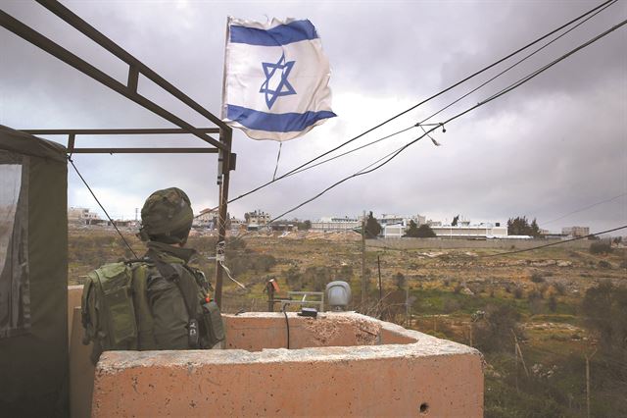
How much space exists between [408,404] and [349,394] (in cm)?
31

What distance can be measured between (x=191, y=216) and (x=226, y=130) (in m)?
1.99

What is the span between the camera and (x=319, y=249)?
45.0 meters

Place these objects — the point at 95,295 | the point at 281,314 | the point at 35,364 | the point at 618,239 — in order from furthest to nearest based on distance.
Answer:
the point at 618,239, the point at 281,314, the point at 35,364, the point at 95,295

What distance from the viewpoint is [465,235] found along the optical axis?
73.5 m

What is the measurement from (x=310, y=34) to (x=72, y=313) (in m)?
3.79

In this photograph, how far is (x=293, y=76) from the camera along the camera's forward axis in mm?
4938

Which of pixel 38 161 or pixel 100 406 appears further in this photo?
pixel 38 161

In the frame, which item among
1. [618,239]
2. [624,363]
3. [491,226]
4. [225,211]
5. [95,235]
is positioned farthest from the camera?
[491,226]

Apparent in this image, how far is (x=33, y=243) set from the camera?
288 cm

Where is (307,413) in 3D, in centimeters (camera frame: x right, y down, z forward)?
(-3, 90, 189)

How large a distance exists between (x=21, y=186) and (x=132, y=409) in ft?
6.18

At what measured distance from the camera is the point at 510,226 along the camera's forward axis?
225 feet

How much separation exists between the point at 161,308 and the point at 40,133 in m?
2.72

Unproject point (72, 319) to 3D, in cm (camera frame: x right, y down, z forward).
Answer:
(-199, 91, 352)

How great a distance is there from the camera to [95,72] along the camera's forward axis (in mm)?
2469

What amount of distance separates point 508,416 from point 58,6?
27.6ft

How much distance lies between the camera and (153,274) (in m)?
2.13

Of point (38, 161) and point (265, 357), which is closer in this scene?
point (265, 357)

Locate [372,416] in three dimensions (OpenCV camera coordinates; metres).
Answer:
(0.27, 0.96, 1.98)

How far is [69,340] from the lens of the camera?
3.42 metres

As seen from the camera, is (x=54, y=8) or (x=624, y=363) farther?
(x=624, y=363)

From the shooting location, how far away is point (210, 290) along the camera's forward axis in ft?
8.61
